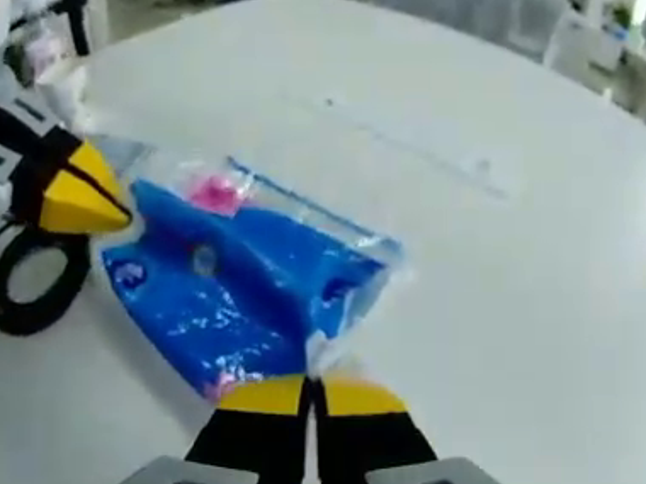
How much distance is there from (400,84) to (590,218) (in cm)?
31.5

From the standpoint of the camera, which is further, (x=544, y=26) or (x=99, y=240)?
(x=544, y=26)

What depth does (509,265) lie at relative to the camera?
0.28 meters

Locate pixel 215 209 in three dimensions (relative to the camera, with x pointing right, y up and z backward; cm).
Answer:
(-5.2, 1.5, -16.9)

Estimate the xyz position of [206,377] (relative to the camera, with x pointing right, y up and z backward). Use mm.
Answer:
(-47, -57, -136)

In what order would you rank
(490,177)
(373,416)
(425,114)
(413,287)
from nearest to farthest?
(373,416) < (413,287) < (490,177) < (425,114)

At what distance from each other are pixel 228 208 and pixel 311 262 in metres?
0.05

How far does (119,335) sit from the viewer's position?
209 millimetres

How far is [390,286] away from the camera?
0.26 metres

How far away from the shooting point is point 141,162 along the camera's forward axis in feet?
0.98

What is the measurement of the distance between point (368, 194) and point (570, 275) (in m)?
0.20

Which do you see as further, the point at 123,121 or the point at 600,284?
the point at 123,121

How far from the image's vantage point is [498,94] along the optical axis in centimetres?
49.7

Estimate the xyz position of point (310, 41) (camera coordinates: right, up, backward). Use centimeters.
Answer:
(-1.9, 35.4, -56.8)

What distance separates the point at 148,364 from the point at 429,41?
73.5cm

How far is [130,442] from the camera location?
0.17m

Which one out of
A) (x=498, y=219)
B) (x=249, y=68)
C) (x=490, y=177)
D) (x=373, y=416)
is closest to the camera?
(x=373, y=416)

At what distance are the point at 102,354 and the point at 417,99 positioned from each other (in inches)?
17.87

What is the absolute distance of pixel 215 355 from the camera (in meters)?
0.14

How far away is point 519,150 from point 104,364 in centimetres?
47.5

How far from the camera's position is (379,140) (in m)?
0.37

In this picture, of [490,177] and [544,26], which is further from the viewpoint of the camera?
[544,26]

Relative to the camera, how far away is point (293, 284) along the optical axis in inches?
5.73
